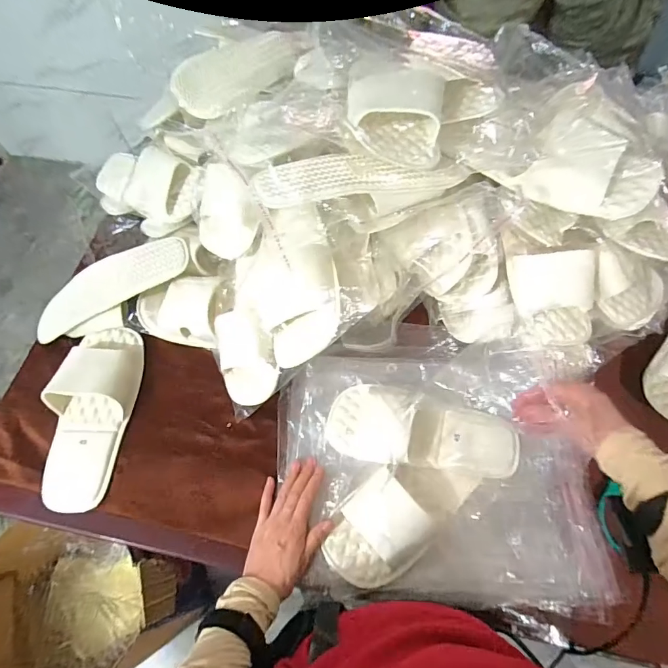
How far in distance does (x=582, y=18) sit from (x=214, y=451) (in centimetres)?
216.0

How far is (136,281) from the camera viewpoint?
0.655m

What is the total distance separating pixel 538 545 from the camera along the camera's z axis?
486 millimetres

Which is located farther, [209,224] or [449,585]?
[209,224]

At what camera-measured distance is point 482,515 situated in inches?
19.84

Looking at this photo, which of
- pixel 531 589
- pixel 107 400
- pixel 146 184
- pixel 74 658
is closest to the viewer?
pixel 531 589

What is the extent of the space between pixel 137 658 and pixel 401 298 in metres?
0.892

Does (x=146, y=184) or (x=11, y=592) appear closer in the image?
(x=146, y=184)

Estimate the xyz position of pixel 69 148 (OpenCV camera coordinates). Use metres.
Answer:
(-1.237, -0.868, 1.897)

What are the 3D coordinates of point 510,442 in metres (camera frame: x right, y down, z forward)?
(0.233, 0.143, 0.533)

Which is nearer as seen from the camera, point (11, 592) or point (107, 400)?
point (107, 400)

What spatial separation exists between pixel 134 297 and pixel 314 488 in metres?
0.414

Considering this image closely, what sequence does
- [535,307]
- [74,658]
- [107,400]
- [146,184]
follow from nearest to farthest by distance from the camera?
[535,307]
[107,400]
[146,184]
[74,658]

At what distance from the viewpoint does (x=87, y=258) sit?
0.736m

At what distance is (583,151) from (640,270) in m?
0.216

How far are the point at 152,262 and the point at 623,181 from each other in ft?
2.166

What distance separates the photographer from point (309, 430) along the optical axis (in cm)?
57.0

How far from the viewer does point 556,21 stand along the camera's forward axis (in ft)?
5.618

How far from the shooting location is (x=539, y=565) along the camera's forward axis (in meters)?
0.476

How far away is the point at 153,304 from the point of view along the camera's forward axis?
648mm

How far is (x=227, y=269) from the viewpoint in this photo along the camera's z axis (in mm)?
641

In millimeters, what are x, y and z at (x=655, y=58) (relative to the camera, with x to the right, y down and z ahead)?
(1034, -884, 1301)

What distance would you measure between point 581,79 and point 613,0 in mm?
1621
